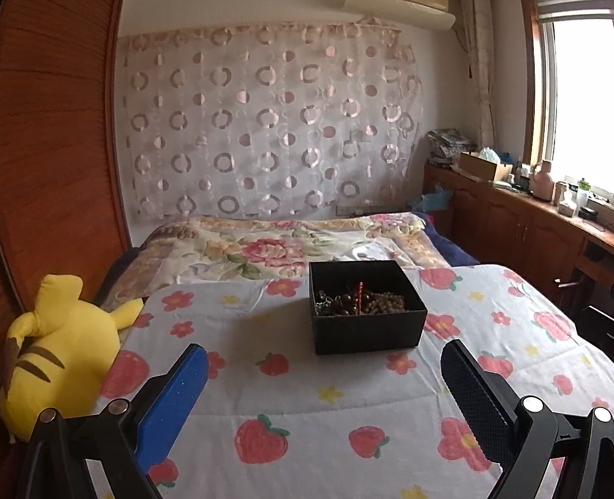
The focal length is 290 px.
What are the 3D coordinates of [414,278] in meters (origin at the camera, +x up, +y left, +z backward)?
(-0.049, -0.183, -0.470)

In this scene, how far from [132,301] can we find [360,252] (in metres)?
0.872

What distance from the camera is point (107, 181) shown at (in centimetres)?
99.1

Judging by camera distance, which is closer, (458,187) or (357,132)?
(458,187)

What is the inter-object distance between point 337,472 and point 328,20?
7.841ft

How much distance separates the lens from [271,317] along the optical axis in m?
0.385

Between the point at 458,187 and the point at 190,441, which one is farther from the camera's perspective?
the point at 458,187

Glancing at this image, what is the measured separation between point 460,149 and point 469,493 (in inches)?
90.24

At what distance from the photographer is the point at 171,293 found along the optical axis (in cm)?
43.7

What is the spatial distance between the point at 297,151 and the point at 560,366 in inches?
80.15

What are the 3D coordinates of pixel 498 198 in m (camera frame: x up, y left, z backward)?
(0.321, -1.135, -1.448)

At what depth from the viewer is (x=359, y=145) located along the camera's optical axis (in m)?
2.078

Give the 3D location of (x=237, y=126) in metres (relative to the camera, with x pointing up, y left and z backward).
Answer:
(0.874, 0.499, -1.901)

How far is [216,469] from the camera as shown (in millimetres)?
186

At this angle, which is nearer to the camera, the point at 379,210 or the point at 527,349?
the point at 527,349

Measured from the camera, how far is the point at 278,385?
0.917ft

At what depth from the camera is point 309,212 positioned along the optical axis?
7.388ft

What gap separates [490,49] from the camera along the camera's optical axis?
1.500 m

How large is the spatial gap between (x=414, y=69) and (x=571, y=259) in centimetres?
178.6

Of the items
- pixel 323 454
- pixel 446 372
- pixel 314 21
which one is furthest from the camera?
pixel 314 21

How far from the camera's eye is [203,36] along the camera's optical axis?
1.573 metres

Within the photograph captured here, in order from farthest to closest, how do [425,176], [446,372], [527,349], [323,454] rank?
1. [425,176]
2. [527,349]
3. [323,454]
4. [446,372]

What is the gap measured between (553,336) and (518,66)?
2155mm
